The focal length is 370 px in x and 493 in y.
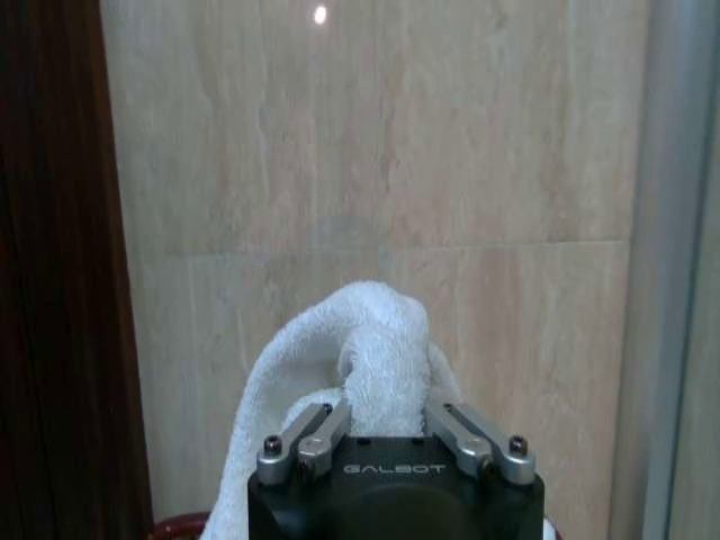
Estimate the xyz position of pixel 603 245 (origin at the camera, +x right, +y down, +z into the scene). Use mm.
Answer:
(248, -25, 375)

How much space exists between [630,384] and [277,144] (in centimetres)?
39.9

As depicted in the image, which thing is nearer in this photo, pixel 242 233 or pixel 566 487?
pixel 242 233

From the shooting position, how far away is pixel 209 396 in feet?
1.21

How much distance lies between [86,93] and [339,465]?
0.34m

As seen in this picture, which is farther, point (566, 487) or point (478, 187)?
point (566, 487)

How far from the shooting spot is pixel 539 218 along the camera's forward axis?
36.9 cm

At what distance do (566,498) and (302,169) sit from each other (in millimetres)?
393

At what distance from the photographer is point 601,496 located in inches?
15.96

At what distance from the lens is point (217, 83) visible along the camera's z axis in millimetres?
336

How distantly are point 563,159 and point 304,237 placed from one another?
265 mm

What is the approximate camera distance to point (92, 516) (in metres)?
0.37

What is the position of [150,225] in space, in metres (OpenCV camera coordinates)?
(-0.206, -0.038, 0.347)

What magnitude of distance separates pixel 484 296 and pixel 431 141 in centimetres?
13.0

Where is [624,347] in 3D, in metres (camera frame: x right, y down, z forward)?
(0.273, 0.054, 0.379)

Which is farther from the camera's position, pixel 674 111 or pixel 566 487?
pixel 566 487

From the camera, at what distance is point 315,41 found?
0.34 metres

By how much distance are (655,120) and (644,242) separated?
86 mm

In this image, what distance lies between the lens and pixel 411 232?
0.36 meters

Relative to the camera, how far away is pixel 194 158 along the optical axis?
0.34 metres

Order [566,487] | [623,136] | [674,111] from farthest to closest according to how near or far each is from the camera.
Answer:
[566,487] > [623,136] > [674,111]

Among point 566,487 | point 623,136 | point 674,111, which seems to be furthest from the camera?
point 566,487

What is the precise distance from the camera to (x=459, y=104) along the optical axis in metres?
0.35
